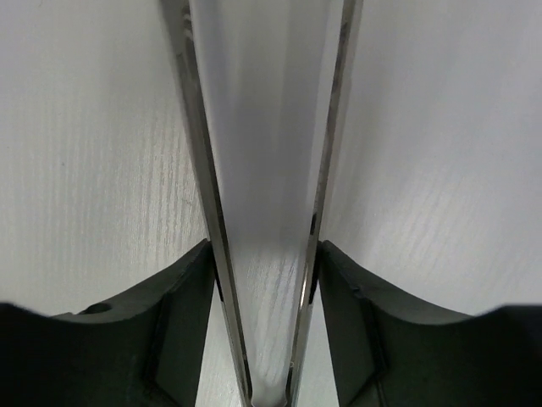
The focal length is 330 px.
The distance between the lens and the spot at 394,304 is 7.7 cm.
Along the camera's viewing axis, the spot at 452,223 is 14.4 cm out.
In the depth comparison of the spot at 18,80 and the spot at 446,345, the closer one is the spot at 446,345.
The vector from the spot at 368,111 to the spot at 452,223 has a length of 6.3 cm.
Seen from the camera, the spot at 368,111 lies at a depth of 12.8 cm.
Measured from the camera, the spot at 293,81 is 12.5 cm away.
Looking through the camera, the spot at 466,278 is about 15.4 cm away.
